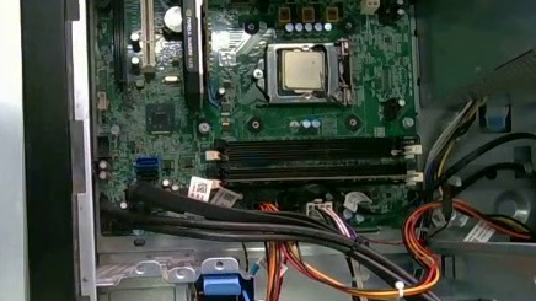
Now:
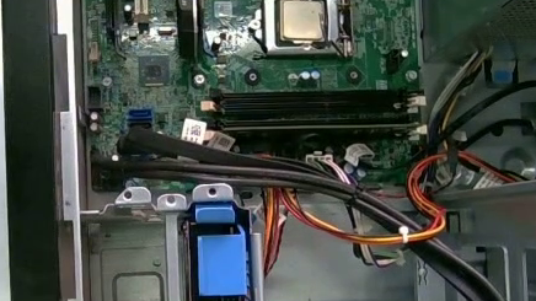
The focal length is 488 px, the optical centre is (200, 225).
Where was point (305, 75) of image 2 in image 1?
[306, 123]
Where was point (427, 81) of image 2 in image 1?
[423, 126]
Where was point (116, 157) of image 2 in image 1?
[124, 204]
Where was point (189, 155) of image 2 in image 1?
[196, 211]
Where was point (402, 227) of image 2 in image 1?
[398, 282]
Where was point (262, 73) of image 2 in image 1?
[264, 120]
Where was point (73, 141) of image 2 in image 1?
[89, 221]
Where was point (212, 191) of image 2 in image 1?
[219, 263]
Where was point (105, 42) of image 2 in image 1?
[113, 91]
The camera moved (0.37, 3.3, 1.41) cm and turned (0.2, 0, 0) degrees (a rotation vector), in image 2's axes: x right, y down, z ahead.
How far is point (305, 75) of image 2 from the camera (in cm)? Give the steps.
In image 1: (306, 123)
Lens distortion: small
Without the rotation = (306, 123) rotated by (-0.2, 0, 0) degrees = (306, 125)
Parallax in y = 125 - 75 = 50 px
Pixels from centre = 125 - 225 = -100 px
Depth = (focal length * move down - pixels from centre * move ahead) / parallax = (488 * 3.3 - (-100) * 1.41) / 50 = (1610.4 - (-141)) / 50 = 1751.4 / 50 = 35.0 cm
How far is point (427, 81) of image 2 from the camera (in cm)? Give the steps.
In image 1: (423, 126)
Lens distortion: small
Without the rotation = (423, 126) rotated by (-0.2, 0, 0) degrees = (423, 128)
Parallax in y = 128 - 81 = 47 px
Pixels from centre = 128 - 225 = -97 px
Depth = (focal length * move down - pixels from centre * move ahead) / parallax = (488 * 3.3 - (-97) * 1.41) / 47 = (1610.4 - (-136.77)) / 47 = 1747.17 / 47 = 37.2 cm
